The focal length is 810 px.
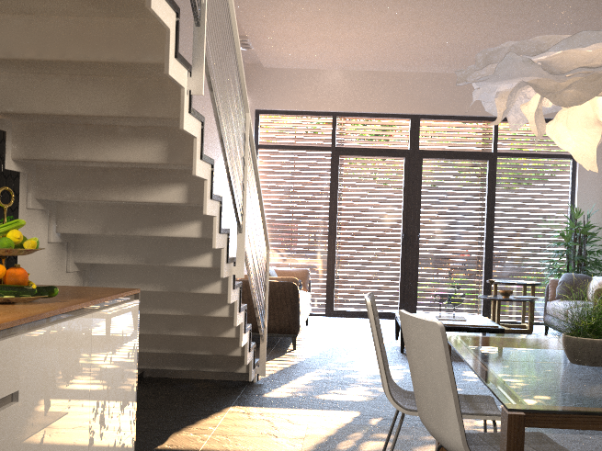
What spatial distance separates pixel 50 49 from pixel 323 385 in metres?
3.82

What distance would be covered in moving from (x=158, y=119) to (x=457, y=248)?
8530mm

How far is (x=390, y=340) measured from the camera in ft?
30.0

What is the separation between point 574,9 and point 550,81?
5438 millimetres

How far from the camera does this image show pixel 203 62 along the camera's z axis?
343 cm

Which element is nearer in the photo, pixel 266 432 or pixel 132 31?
pixel 132 31

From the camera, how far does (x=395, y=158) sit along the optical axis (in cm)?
1160

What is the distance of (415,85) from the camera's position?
11417mm

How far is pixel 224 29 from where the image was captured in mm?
4013

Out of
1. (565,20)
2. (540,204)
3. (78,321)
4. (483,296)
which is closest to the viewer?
(78,321)

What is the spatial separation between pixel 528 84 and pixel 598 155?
8.96 metres

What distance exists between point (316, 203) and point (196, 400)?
635 cm

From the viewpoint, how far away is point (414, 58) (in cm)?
1024

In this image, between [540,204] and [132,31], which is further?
[540,204]

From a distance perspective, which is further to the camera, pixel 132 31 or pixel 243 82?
pixel 243 82

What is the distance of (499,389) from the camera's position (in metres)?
2.50

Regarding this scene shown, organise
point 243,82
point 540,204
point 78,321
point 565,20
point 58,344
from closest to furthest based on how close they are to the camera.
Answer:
point 58,344 < point 78,321 < point 243,82 < point 565,20 < point 540,204

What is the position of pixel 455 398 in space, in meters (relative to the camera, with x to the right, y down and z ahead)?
(0.48, 0.54, 2.51)

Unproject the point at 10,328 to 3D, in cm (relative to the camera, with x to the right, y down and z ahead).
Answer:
(-88, 31, 248)

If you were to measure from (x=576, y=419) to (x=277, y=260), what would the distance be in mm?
9502

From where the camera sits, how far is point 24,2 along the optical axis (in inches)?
119

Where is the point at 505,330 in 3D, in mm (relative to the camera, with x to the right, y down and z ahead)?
(2607, 1332, 10246)

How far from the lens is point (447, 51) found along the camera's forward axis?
9.81 meters
